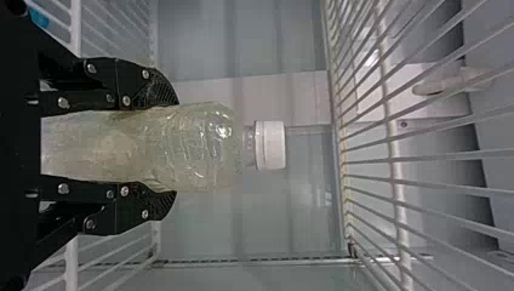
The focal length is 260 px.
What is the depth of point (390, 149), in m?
0.216
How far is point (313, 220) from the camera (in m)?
0.405
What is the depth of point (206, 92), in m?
0.408
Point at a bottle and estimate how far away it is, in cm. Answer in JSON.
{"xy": [181, 148], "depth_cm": 14.6}
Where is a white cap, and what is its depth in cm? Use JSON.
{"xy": [270, 130], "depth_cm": 15.6}
